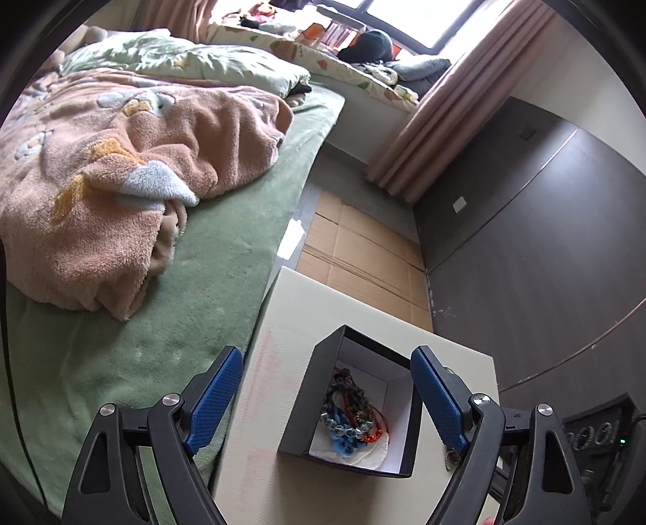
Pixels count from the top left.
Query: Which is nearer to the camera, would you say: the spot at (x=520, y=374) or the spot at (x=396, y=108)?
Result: the spot at (x=520, y=374)
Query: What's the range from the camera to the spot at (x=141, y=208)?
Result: 17.4 cm
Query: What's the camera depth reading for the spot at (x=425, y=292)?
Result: 118.5 cm
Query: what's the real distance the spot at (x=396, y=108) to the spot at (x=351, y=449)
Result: 164.9 cm
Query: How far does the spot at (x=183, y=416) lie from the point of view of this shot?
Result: 6.4 cm
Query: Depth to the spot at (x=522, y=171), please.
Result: 79.8 cm
